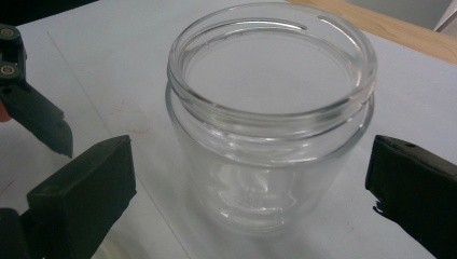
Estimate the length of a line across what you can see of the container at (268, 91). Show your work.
Actual size ~ 17.2 cm
Edges: (170, 113), (369, 121)
Size in pixels = sqrt((369 - 170)**2 + (121 - 113)**2) = 199 px
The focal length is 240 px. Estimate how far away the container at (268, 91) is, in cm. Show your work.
Depth = focal length * actual size / size in pixels = 240 * 17.2 / 199 = 20.7 cm
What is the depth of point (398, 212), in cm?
7.5
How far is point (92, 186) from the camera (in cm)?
6.2
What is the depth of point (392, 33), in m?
0.300
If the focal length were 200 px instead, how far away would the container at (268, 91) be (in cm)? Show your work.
Depth = focal length * actual size / size in pixels = 200 * 17.2 / 199 = 17.3 cm
